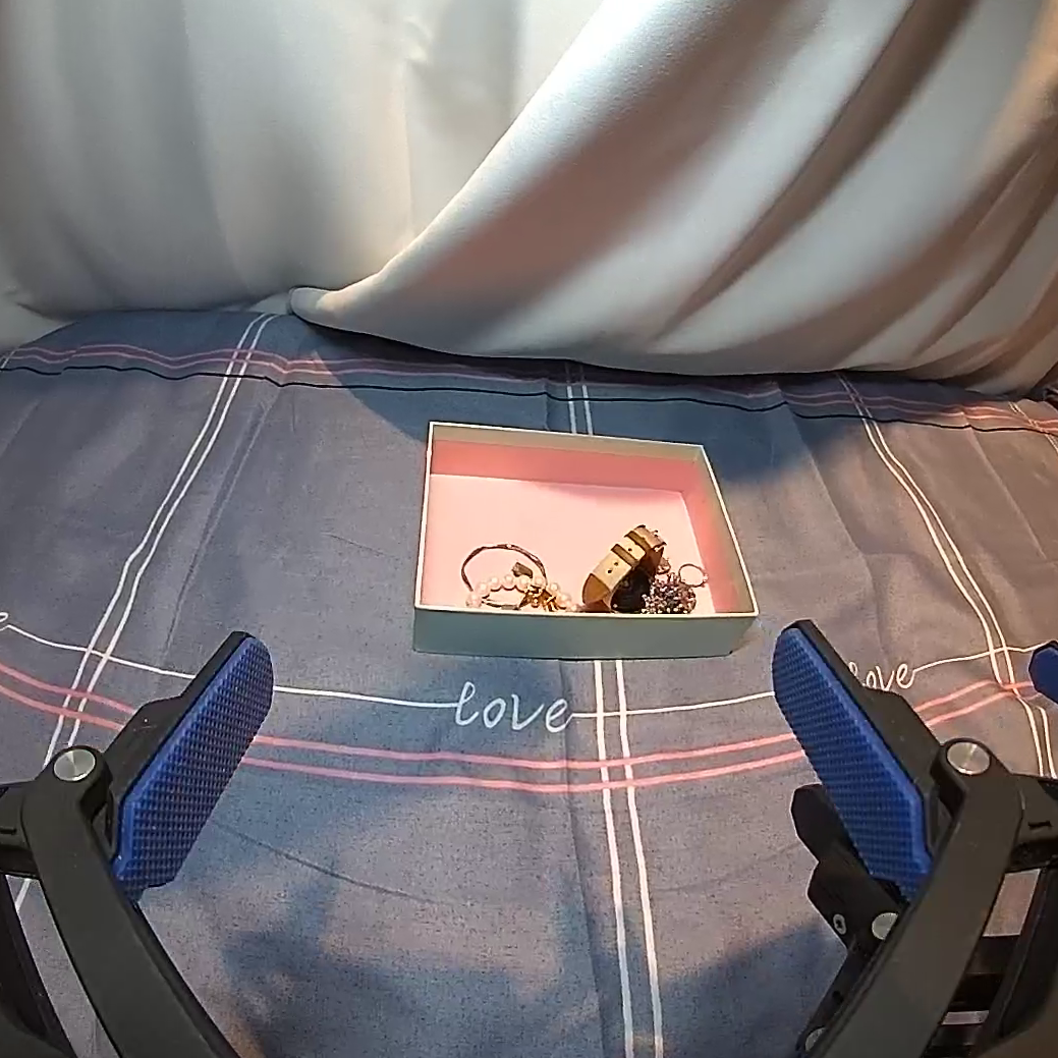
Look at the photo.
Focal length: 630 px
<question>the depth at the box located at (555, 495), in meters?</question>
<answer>0.456 meters</answer>
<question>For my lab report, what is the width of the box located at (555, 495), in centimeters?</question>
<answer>21.3 centimeters</answer>
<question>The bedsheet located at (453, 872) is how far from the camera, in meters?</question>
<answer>0.245 meters</answer>
